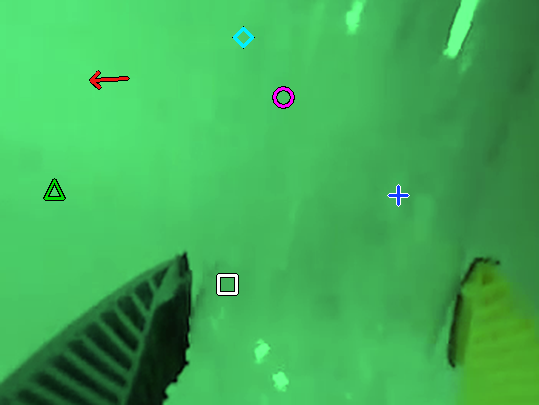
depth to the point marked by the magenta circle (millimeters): 134
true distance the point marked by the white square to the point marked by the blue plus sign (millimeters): 39
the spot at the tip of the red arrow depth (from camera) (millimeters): 133
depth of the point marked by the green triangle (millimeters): 140
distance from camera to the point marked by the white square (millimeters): 143
